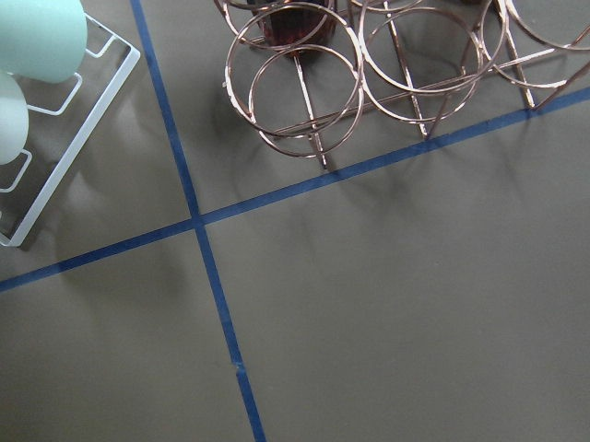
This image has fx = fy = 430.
Q: From this vantage point, how far off is point [320, 181]?
A: roughly 378 millimetres
Q: Can you tell how far point [133, 16] is from the camera?
A: roughly 417 millimetres
Q: What's the range from the camera to point [277, 304]?
A: roughly 378 millimetres
Q: What's the depth of point [29, 319] in this frame?
A: roughly 417 millimetres
